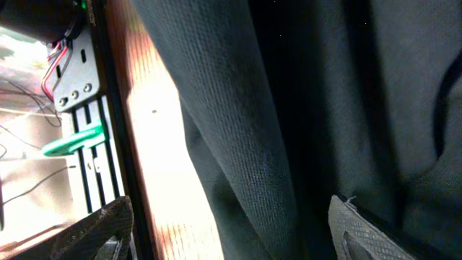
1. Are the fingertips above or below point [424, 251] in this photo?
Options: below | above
above
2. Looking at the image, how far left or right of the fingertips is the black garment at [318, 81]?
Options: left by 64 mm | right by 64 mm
right by 64 mm
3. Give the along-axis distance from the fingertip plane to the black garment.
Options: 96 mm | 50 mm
96 mm
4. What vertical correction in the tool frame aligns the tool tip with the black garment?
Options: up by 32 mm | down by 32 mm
up by 32 mm
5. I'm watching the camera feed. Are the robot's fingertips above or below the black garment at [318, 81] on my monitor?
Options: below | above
below
